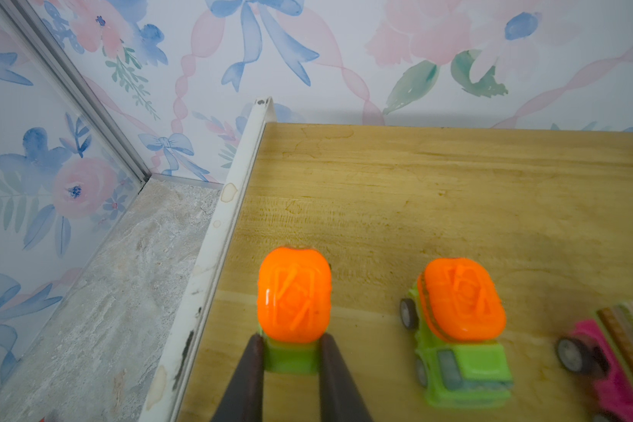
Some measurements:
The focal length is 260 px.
1. Sideways and up-down adjustment to point the claw at the pink car @ <586, 351>? Round it.
Right by 12 cm; down by 1 cm
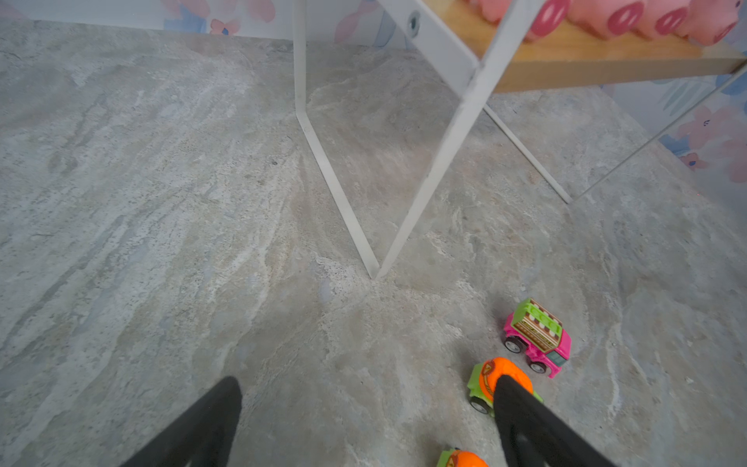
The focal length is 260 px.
2. Sideways and up-down adjustment to point the claw at the pink plastic pig @ <611, 18>? Round it.
Right by 11 cm; up by 12 cm
